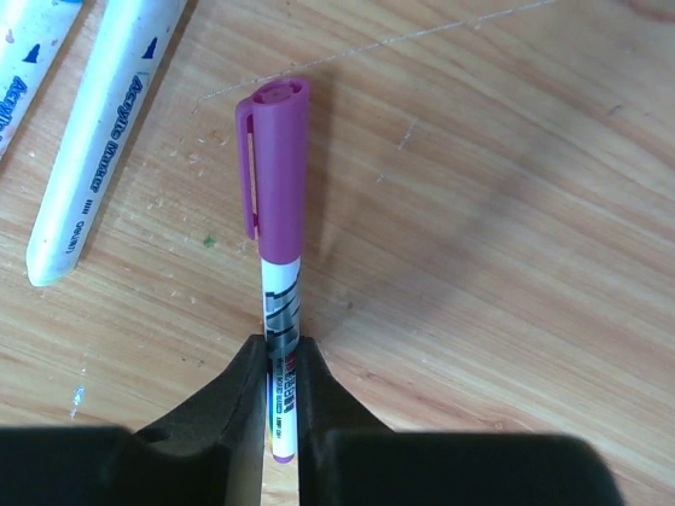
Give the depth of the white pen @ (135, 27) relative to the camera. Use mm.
~87 millimetres.
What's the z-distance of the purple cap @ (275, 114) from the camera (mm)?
~90 millimetres.
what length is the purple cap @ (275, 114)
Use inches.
~1.6 inches.
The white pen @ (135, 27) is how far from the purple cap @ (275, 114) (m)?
~0.030 metres.
